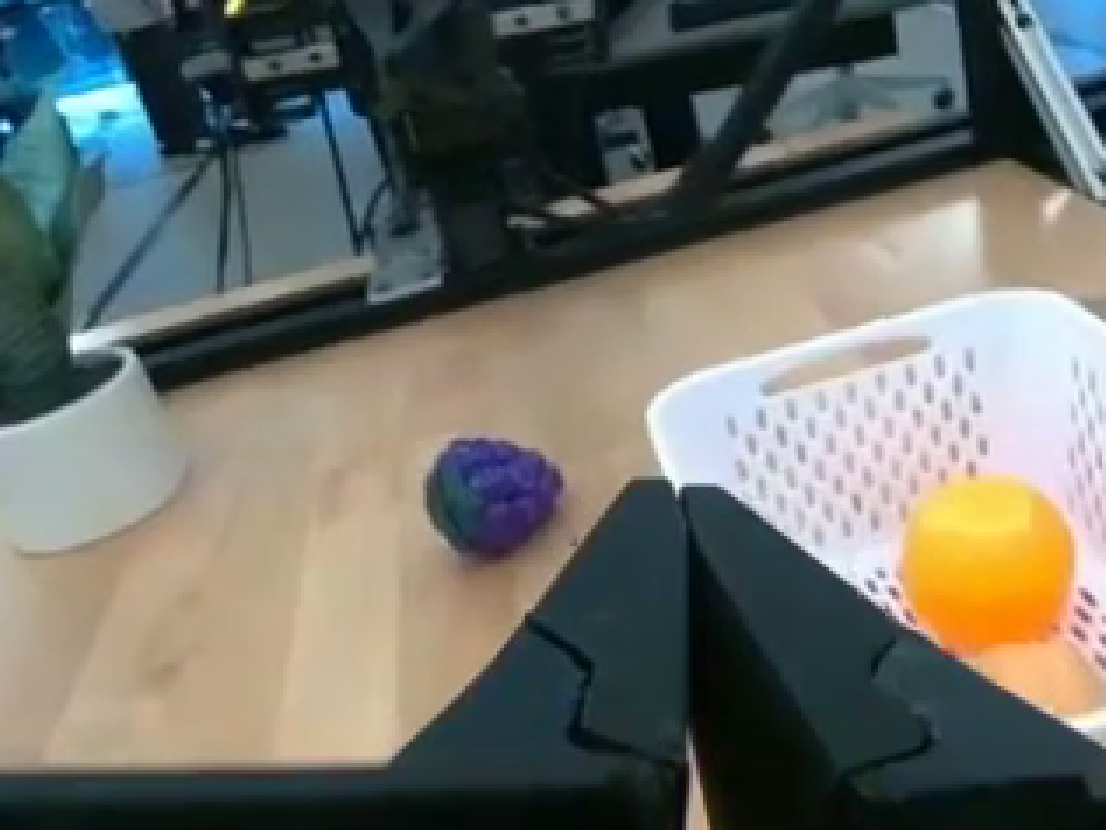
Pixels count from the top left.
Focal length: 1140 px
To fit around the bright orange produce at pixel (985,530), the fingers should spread 2in.
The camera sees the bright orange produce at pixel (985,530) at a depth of 14in.
